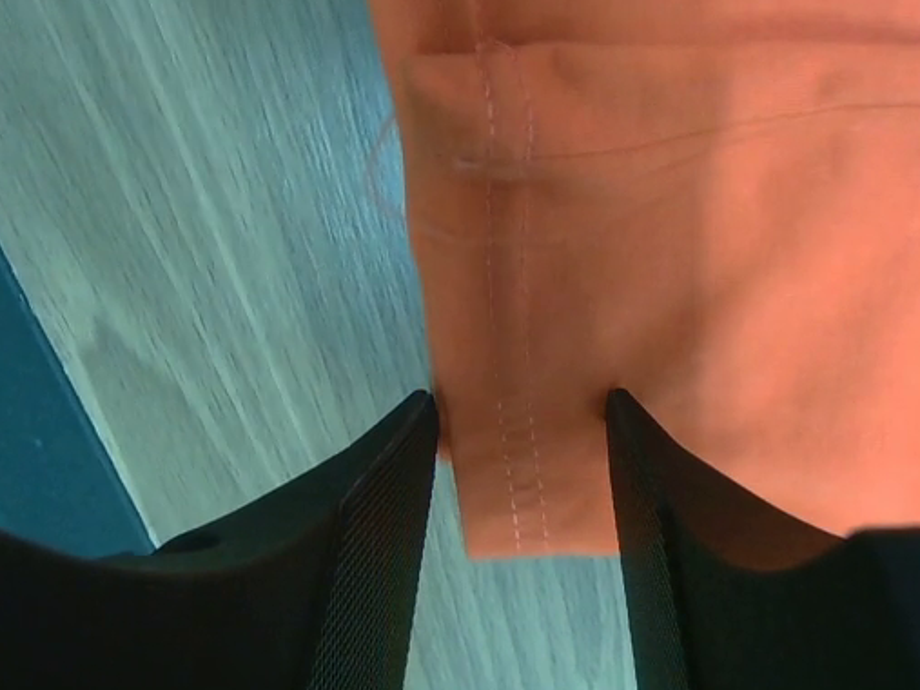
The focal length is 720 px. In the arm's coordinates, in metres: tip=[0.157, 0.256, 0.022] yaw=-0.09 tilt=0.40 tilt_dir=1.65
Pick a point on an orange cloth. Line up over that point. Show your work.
Orange cloth: pixel (764, 144)
Going straight down, the gripper lands at: (519, 406)
Gap right in the picture ~ 0.043 m
Gap up in the picture ~ 0.055 m
Picture right, in the arm's axes = (cos(yaw), sin(yaw)) = (cos(-0.09), sin(-0.09)) = (0.996, -0.090)
Picture up, in the arm's axes = (-sin(yaw), cos(yaw)) = (0.090, 0.996)
Move = gap right * picture right + gap up * picture up = 0.043 * (0.996, -0.090) + 0.055 * (0.090, 0.996) = (0.048, 0.051) m
New position = tip + move = (0.157, 0.256) + (0.048, 0.051) = (0.205, 0.307) m
Distance to move = sqrt(0.048**2 + 0.051**2) = 0.070 m
Lined up already (within 0.02 m)? 0.070 >= 0.02, so no
